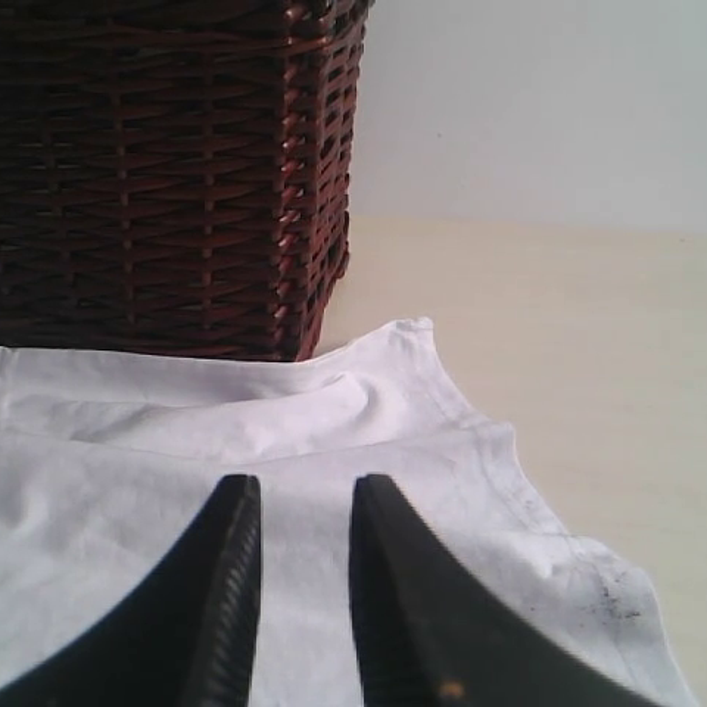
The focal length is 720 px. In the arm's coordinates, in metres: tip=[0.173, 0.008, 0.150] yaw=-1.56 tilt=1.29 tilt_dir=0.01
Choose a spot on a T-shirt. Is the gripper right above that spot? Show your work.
T-shirt: pixel (55, 485)
Spot straight below the gripper: below the image
Error right in the image ≈ -0.111 m
Error up in the image ≈ 0.157 m
Image right, in the arm's axes = (cos(yaw), sin(yaw)) = (cos(-1.56), sin(-1.56)) = (0.011, -1.000)
Image up, in the arm's axes = (-sin(yaw), cos(yaw)) = (1.000, 0.011)
Move = error right × image right + error up × image up = -0.111 × (0.011, -1.000) + 0.157 × (1.000, 0.011) = (0.156, 0.113) m
Target = tip + move = (0.173, 0.008) + (0.156, 0.113) = (0.329, 0.121) m
Distance to move = √(0.156² + 0.113²) = 0.193 m
Lined up (within 0.02 m)? 0.193 ≥ 0.02, so no
